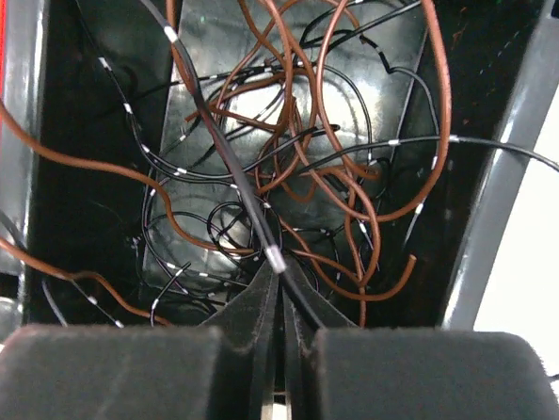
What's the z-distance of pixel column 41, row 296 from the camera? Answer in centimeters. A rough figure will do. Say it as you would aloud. ten centimetres
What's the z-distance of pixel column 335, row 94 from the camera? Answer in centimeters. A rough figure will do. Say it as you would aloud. fifteen centimetres
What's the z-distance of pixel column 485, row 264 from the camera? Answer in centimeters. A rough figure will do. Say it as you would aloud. nine centimetres
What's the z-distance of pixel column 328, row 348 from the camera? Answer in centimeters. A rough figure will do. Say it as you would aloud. three centimetres
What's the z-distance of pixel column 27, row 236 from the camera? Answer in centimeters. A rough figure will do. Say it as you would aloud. nine centimetres
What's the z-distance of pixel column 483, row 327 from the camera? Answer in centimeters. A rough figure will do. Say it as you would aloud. seventeen centimetres
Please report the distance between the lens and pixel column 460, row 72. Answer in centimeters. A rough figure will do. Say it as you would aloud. eleven centimetres
